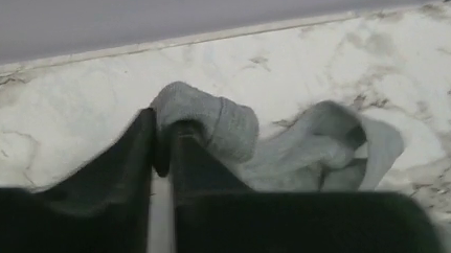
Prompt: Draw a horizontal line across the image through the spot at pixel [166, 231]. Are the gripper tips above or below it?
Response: above

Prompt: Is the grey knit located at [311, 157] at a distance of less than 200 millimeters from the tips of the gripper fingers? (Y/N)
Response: Y

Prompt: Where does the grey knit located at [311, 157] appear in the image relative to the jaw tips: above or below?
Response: below

